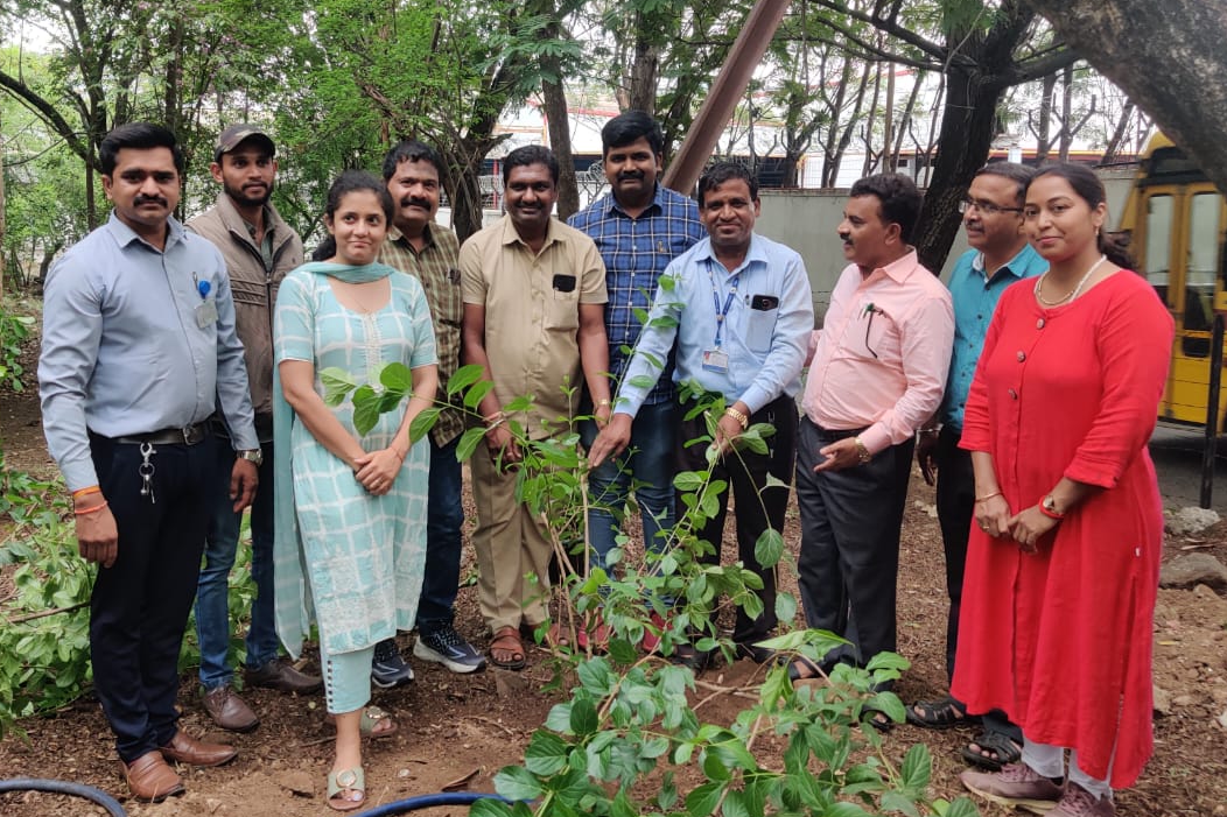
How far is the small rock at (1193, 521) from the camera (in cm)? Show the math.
Edge pixels: (1169, 532), (1217, 512)
True span ≈ 31.0 cm
Apparent span = √((1217 − 1169)² + (532 − 512)²) = 52 px
Focal length ≈ 930 px
Depth = focal length × true span / apparent span = 930 × 31.0 / 52 = 554.4 cm
